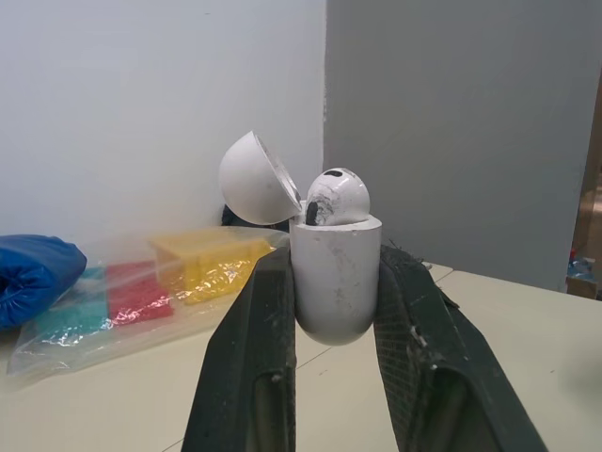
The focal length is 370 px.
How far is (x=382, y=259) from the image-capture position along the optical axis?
82 millimetres

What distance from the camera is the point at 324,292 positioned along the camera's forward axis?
3.08 inches

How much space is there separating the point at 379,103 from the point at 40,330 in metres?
0.734

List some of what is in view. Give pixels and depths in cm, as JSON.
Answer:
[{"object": "case", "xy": [336, 283], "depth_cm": 7.7}, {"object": "lid", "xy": [256, 180], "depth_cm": 7.8}]

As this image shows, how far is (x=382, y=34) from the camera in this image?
2.580 feet

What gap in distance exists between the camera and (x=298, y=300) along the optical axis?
0.273 feet

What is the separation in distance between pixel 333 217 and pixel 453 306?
0.029m

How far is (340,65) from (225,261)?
583mm

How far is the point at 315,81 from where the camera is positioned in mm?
872

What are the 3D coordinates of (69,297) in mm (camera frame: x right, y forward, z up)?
(-278, 433, -81)

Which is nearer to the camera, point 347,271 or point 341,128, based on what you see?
point 347,271

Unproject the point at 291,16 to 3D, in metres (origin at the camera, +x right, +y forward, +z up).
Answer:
(-0.027, 0.789, 0.456)

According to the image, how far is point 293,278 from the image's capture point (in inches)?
3.27

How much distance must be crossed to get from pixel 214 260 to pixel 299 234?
1.464 feet

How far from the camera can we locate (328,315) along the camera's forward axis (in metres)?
0.079

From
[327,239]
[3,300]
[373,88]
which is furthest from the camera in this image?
[373,88]

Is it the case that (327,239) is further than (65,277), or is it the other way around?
(65,277)

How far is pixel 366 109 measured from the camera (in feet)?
2.767
